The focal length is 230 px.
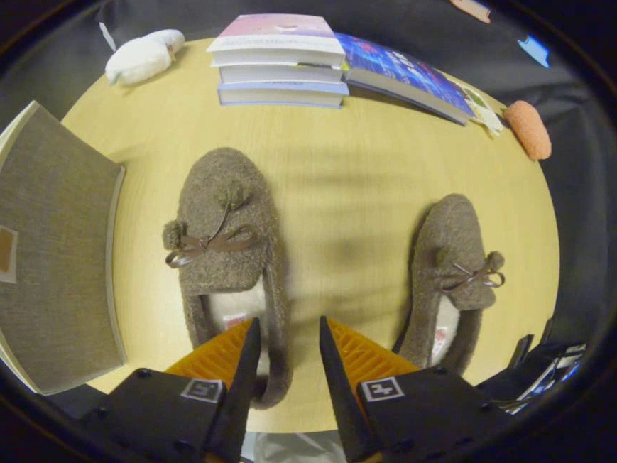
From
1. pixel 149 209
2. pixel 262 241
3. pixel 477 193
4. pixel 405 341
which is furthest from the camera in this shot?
pixel 477 193

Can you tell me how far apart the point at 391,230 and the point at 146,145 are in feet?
1.027

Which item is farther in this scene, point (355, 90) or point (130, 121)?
point (355, 90)

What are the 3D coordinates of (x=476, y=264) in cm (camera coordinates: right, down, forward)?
(14.4, 3.1, 16.0)

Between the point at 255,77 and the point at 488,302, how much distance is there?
0.359 meters

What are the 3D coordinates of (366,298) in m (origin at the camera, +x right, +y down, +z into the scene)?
(0.056, 0.073, 0.211)

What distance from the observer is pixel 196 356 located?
0.293 ft

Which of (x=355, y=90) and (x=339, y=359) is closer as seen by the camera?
(x=339, y=359)

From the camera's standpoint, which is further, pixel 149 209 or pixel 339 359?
pixel 149 209

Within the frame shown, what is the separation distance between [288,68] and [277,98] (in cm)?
5.0

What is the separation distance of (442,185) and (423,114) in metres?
0.161

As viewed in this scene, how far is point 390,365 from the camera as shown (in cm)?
8.5

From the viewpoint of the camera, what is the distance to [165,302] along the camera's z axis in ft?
0.587

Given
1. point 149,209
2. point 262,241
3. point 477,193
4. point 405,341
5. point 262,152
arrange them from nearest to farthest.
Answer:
point 262,241, point 405,341, point 149,209, point 262,152, point 477,193

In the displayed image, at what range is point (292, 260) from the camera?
210mm

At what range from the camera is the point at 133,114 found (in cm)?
22.7

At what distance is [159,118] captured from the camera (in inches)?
9.14

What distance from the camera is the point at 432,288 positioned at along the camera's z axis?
0.557 feet

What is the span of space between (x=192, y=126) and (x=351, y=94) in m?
0.232

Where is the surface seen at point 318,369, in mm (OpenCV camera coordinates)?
(11, 152, 187)

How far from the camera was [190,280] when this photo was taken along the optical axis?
0.131m

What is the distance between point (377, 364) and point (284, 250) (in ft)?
0.475

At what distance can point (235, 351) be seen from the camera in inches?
3.94
